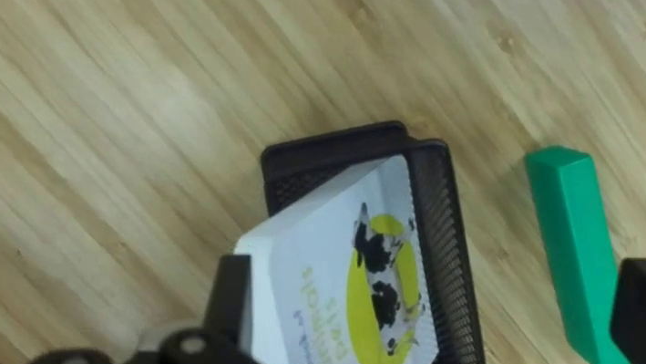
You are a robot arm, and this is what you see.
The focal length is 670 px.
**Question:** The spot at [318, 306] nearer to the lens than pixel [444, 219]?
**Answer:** Yes

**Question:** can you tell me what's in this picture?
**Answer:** a white box-like item with a cow picture on it sits in a black mesh tray on a wooden surface, with a long green block off to the right and dark gripper parts at the edges.

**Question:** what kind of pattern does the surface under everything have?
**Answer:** it has a light wood grain pattern with streaks running diagonally.

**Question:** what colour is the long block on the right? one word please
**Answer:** green

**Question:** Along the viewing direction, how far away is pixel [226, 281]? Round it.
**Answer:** About 14cm.

